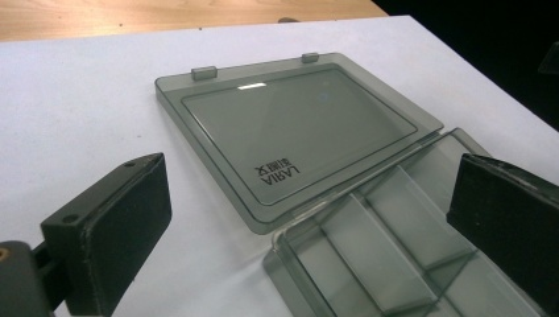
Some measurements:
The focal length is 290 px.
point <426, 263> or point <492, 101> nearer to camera Point <426, 263>.
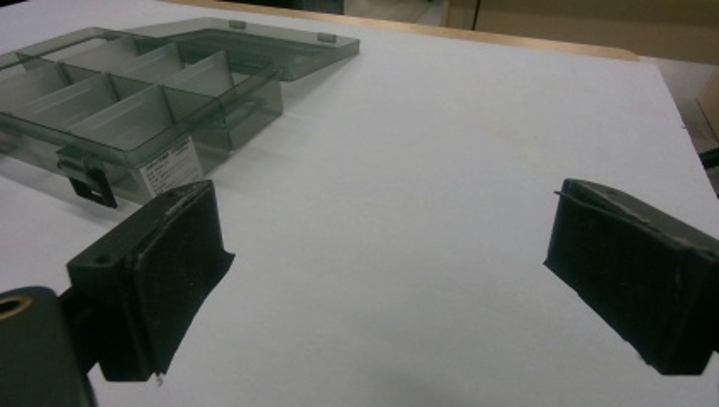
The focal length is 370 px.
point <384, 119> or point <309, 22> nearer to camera Point <384, 119>.
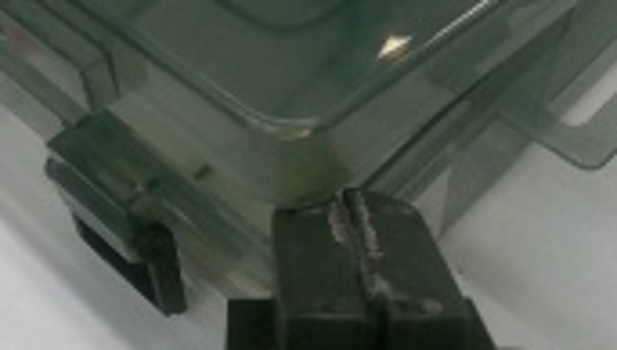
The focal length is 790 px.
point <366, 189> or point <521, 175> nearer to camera Point <366, 189>.
